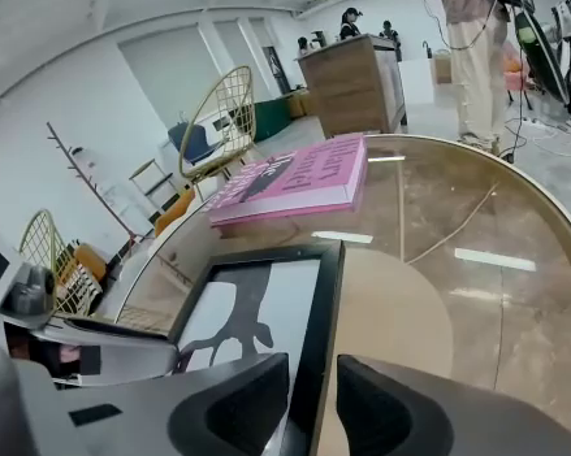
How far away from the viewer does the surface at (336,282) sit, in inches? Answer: Approximately 4.5 inches
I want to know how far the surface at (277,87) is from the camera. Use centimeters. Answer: Approximately 422.6 centimeters
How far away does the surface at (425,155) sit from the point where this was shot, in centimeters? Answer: Approximately 26.0 centimeters
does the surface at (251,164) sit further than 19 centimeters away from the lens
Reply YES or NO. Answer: YES
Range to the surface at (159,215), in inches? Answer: Approximately 105.6 inches
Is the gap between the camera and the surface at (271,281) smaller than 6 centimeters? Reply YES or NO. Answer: NO
